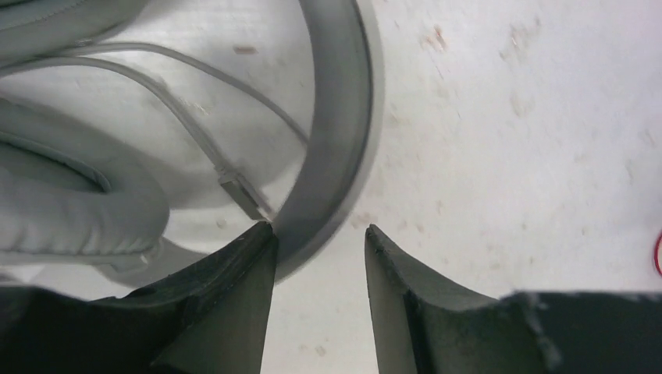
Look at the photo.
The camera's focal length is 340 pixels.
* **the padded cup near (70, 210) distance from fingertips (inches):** 4
